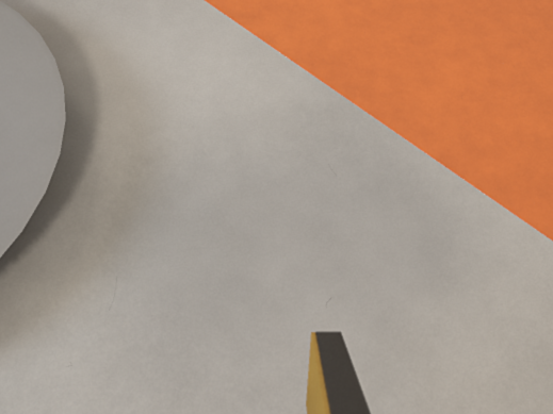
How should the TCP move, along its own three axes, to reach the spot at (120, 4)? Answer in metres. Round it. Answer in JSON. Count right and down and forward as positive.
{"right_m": -0.06, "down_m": -0.08, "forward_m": 0.22}
